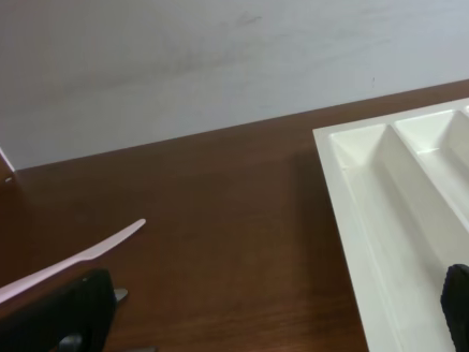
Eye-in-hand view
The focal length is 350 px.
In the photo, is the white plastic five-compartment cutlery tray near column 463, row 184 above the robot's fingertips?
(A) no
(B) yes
(B)

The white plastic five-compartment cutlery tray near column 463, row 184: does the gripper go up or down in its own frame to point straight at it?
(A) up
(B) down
(B)

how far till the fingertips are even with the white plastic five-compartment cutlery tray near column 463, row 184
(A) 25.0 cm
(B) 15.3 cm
(A)

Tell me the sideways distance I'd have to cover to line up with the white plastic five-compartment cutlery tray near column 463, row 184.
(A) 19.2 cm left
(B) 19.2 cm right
(B)

